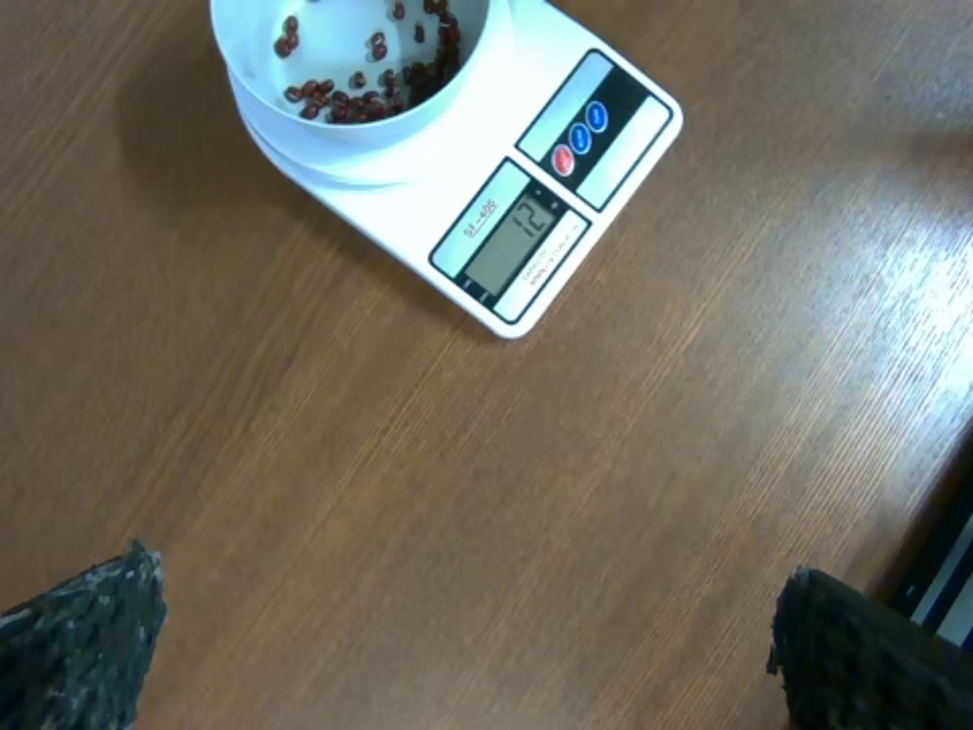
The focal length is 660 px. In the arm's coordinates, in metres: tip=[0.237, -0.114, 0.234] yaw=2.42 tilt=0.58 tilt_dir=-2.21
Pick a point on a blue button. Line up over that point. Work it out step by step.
Blue button: at (596, 114)
Spot straight below the gripper: (501, 489)
Offset right in the picture ~ 0.048 m
Offset up in the picture ~ 0.190 m
Picture right, in the arm's axes = (cos(yaw), sin(yaw)) = (cos(2.42), sin(2.42)) = (-0.751, 0.661)
Picture up, in the arm's axes = (-sin(yaw), cos(yaw)) = (-0.661, -0.751)
Move = offset right * picture right + offset up * picture up = 0.048 * (-0.751, 0.661) + 0.190 * (-0.661, -0.751) = (-0.162, -0.111) m
New position = tip + move = (0.237, -0.114) + (-0.162, -0.111) = (0.075, -0.225) m
Length of the move = sqrt((-0.162)**2 + (-0.111)**2) = 0.196 m
Lined up already (within 0.02 m)? 0.196 >= 0.02, so no
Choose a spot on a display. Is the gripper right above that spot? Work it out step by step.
Display: at (515, 236)
Spot straight below the gripper: (501, 489)
Offset right in the picture ~ 0.007 m
Offset up in the picture ~ 0.126 m
Picture right, in the arm's axes = (cos(yaw), sin(yaw)) = (cos(2.42), sin(2.42)) = (-0.751, 0.661)
Picture up, in the arm's axes = (-sin(yaw), cos(yaw)) = (-0.661, -0.751)
Move = offset right * picture right + offset up * picture up = 0.007 * (-0.751, 0.661) + 0.126 * (-0.661, -0.751) = (-0.089, -0.090) m
New position = tip + move = (0.237, -0.114) + (-0.089, -0.090) = (0.148, -0.204) m
Length of the move = sqrt((-0.089)**2 + (-0.090)**2) = 0.127 m
Lined up (within 0.02 m)? 0.127 >= 0.02, so no
